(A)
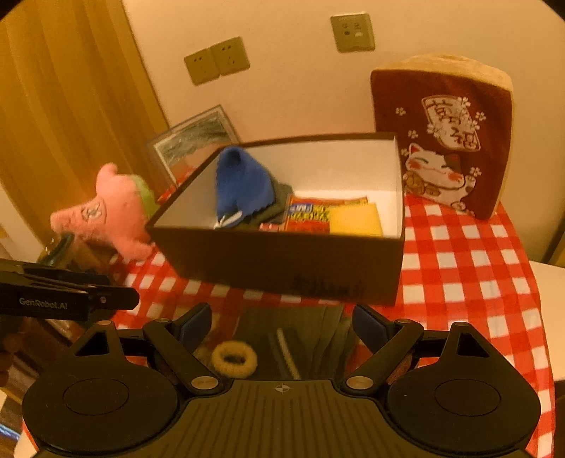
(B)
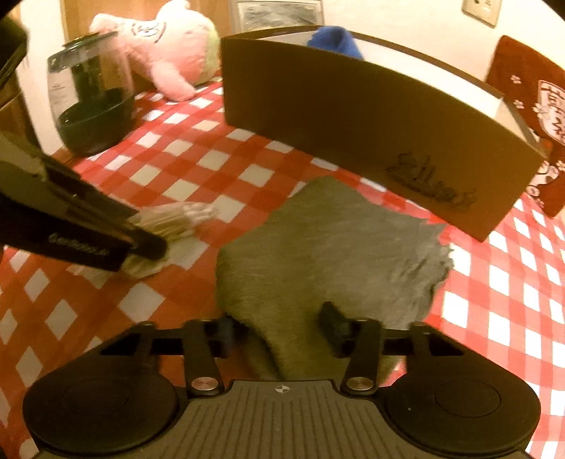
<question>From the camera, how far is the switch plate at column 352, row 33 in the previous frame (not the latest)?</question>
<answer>About 414 mm.</answer>
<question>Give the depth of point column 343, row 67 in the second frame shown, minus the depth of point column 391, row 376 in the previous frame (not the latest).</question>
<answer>125 mm.</answer>
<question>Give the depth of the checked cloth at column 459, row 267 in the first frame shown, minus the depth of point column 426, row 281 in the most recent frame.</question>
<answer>118 mm.</answer>
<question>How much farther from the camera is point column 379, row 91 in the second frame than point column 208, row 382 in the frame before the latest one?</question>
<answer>128 mm.</answer>
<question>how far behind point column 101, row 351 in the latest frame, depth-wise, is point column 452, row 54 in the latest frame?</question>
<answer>About 314 mm.</answer>
